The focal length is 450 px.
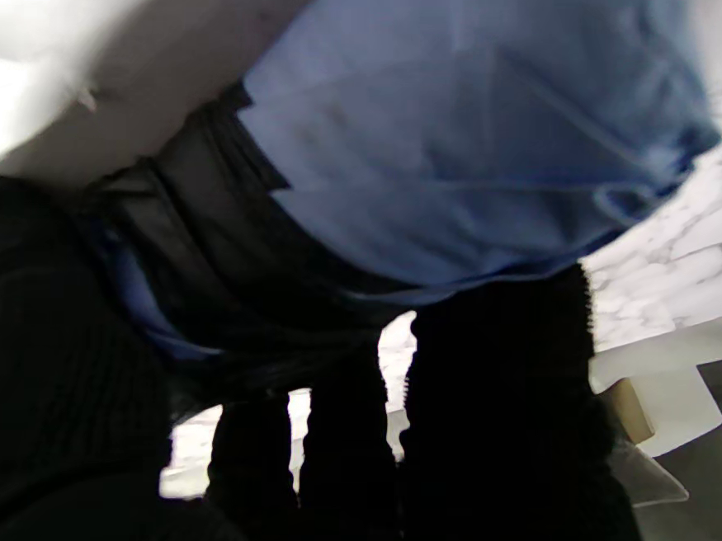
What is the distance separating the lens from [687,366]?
0.681m

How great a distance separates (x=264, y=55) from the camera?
0.072m

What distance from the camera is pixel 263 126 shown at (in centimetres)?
7.1

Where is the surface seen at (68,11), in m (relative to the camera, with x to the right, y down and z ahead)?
(-0.040, -0.036, 0.064)

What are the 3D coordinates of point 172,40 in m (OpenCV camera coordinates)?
(-0.029, -0.035, 0.071)

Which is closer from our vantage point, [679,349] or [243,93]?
[243,93]

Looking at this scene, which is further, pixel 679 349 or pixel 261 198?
pixel 679 349

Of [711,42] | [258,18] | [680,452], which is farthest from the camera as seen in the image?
[680,452]

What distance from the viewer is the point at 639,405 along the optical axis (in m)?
0.658

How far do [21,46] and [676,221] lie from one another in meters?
0.212

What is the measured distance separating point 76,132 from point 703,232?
0.237 meters

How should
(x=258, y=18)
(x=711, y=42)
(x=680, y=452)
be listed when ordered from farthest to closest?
(x=680, y=452) > (x=711, y=42) > (x=258, y=18)

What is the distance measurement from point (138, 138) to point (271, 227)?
0.034 metres

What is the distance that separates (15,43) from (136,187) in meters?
0.025

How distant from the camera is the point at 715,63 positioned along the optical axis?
0.344 ft

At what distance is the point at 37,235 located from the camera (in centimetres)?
7.6

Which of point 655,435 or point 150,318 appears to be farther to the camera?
point 655,435

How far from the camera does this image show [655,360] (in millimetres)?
686

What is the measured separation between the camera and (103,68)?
72 millimetres

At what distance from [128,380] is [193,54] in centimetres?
5.1

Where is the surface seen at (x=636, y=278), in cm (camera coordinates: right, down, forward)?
(14.7, 0.4, 24.1)

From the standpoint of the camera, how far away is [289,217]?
7.3cm
